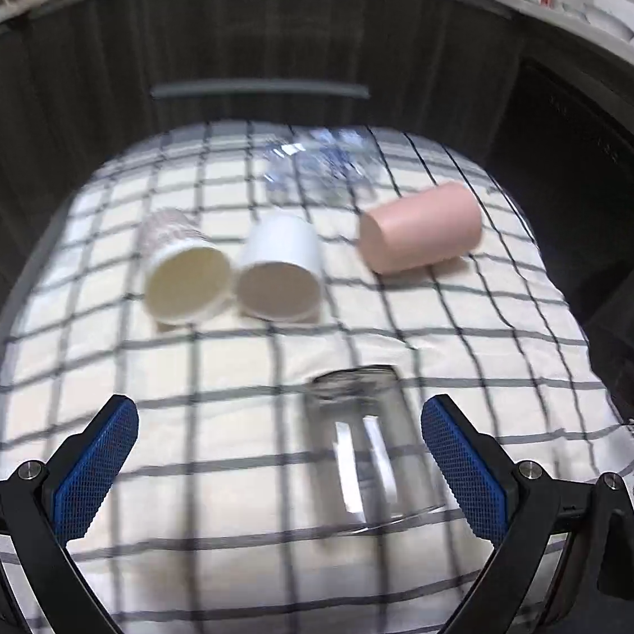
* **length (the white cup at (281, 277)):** 8.7 cm.
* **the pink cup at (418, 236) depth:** 27.1 cm.
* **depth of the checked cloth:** 23.2 cm.
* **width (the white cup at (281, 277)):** 6.0 cm.
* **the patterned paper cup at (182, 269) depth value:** 23.7 cm.
